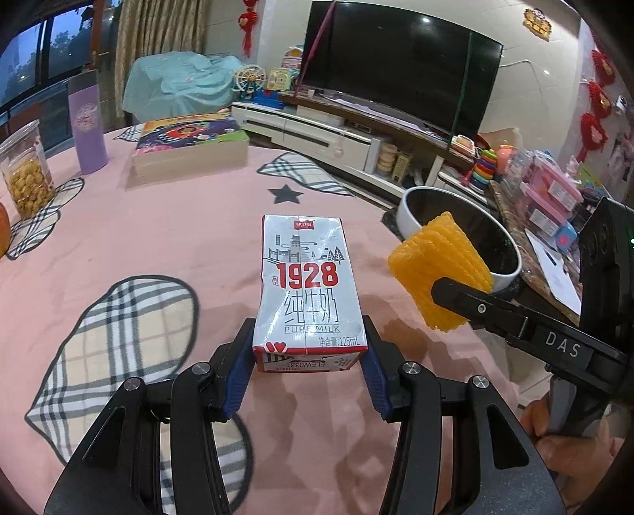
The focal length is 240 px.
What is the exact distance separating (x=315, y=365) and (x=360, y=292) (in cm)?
11.8

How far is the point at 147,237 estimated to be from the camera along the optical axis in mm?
213

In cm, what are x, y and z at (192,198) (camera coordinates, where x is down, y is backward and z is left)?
(-7.7, -27.1, 13.8)

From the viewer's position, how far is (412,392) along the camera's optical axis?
6.5 cm

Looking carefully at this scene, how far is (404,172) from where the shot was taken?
1242 mm

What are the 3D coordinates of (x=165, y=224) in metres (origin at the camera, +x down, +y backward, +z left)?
(-0.040, -0.232, 0.151)

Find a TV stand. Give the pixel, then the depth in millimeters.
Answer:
(337,134), 1279 millimeters

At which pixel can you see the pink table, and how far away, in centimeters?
(158, 245), 20.9 centimeters

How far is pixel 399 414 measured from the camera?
62 mm

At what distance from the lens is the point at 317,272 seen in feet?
0.38

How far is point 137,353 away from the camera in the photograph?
0.13 m

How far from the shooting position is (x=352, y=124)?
51.70 inches

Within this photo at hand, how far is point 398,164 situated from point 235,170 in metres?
1.18

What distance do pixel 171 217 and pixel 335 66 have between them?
60.74 inches

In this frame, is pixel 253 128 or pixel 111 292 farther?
pixel 253 128

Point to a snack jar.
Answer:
(23, 170)

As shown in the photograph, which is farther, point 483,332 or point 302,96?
point 302,96

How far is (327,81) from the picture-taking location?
4.180 ft

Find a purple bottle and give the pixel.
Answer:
(87, 126)

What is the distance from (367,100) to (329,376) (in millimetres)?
1551

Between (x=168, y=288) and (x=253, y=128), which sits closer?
(x=168, y=288)
